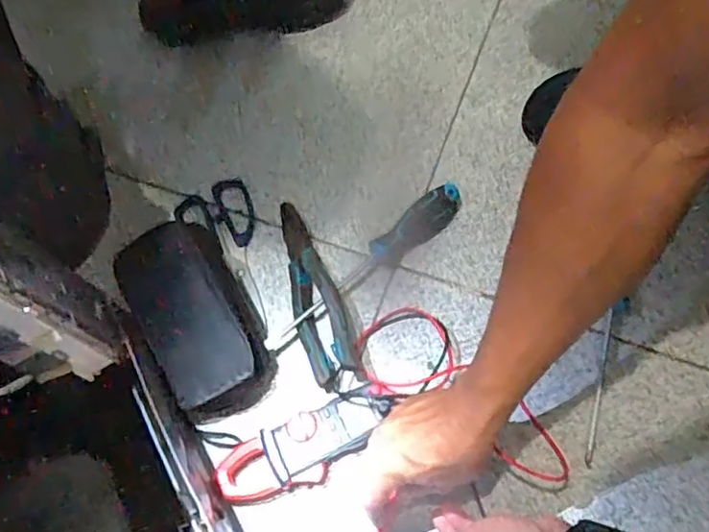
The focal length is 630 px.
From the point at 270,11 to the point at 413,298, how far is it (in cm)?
40.3

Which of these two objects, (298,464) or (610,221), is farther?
(298,464)

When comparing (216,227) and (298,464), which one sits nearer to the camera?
(298,464)

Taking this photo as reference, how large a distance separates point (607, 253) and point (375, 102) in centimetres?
41.9

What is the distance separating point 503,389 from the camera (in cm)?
44.9

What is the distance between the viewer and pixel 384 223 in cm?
67.1

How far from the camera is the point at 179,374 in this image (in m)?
0.59

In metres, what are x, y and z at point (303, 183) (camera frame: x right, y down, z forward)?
(-0.057, -0.092, 0.704)

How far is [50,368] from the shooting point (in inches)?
17.45

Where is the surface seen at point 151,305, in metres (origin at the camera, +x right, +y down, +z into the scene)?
(-0.199, 0.039, 0.617)

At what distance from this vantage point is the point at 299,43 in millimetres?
768

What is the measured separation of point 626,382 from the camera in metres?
0.60

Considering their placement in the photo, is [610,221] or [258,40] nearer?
[610,221]

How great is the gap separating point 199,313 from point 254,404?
0.10 meters

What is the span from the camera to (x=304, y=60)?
76.1 centimetres

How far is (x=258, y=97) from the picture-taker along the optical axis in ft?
2.46

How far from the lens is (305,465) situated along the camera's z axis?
1.865ft

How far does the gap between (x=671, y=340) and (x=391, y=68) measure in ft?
1.41

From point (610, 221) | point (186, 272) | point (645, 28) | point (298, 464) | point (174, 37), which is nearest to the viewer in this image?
point (645, 28)

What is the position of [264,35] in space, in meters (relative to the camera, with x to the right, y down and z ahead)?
(-0.111, -0.284, 0.776)

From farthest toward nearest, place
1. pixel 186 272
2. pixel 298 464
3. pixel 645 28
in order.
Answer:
pixel 186 272 > pixel 298 464 > pixel 645 28

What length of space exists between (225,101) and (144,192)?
15.6 cm

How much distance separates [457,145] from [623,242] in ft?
1.16
